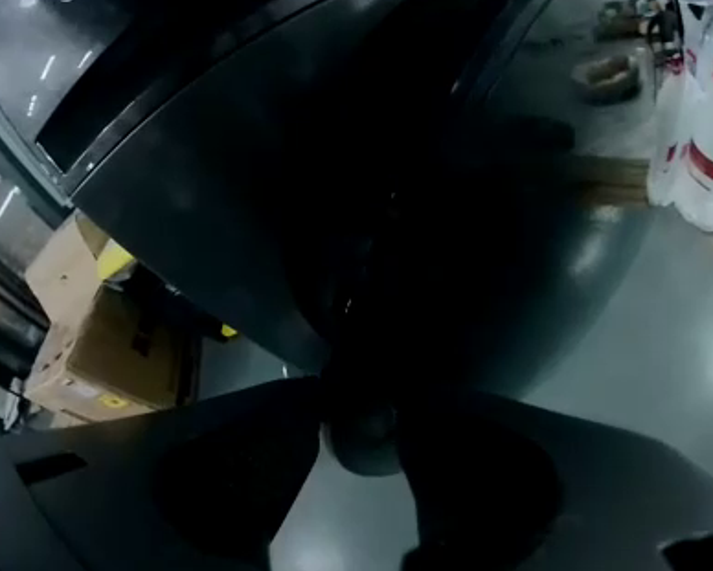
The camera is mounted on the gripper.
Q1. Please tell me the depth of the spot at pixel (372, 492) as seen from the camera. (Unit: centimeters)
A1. About 58.9 cm.

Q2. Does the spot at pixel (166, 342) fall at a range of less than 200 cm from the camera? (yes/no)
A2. Yes.

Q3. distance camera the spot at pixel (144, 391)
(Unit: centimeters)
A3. About 77.0 cm.

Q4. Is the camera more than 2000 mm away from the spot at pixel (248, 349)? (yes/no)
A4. No.

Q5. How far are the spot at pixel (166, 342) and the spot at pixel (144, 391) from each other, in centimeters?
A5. About 22.9 cm.

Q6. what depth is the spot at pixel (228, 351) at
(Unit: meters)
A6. About 1.054 m.

